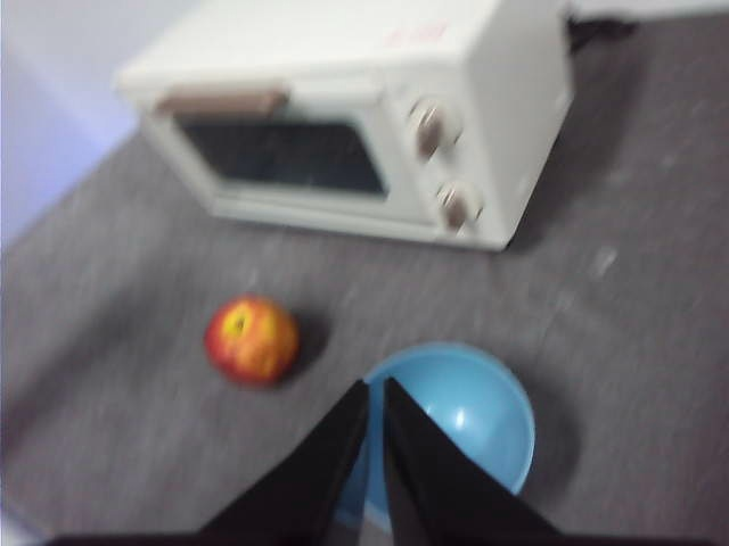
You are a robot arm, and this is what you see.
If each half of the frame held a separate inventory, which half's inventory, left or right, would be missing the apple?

Right

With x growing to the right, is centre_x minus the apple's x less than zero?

No

